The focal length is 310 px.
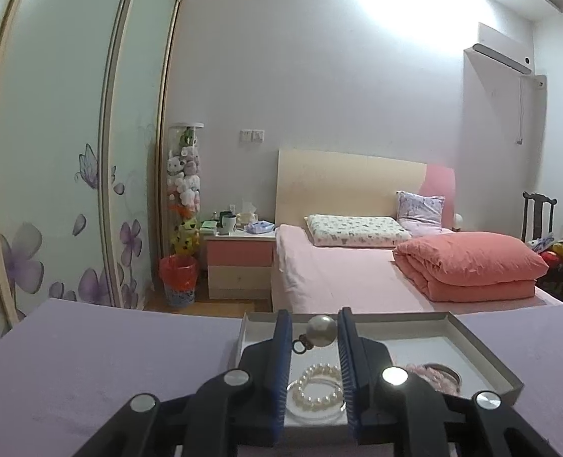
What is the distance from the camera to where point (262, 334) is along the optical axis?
1.361 ft

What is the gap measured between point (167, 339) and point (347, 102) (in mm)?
2193

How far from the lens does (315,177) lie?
7.275ft

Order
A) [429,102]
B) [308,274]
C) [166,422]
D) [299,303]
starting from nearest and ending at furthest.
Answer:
[166,422] < [299,303] < [308,274] < [429,102]

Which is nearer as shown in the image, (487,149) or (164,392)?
(164,392)

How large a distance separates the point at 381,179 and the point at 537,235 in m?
1.53

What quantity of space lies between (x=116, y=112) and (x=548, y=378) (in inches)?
71.92

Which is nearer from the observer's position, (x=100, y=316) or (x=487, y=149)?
(x=100, y=316)

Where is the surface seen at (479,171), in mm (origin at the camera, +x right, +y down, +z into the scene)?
(1772, -545, 2352)

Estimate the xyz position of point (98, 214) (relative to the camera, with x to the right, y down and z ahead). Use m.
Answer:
(-0.897, -0.077, 1.319)

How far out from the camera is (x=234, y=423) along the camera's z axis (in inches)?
2.41

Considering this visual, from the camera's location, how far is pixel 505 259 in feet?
3.76

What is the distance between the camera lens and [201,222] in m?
2.23

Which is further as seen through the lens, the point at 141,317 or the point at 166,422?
the point at 141,317

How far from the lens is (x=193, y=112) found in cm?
211.1

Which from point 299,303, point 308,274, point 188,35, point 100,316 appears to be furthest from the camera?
point 188,35

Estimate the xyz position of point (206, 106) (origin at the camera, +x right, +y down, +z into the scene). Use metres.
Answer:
(-0.568, -0.899, 2.110)

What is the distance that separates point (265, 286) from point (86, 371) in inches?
69.61

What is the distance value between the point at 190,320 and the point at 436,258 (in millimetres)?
1089

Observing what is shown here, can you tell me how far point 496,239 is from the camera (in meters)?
1.29

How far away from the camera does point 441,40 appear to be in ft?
6.80

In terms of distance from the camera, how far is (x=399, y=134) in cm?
224.8

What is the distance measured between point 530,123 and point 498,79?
61.2 centimetres
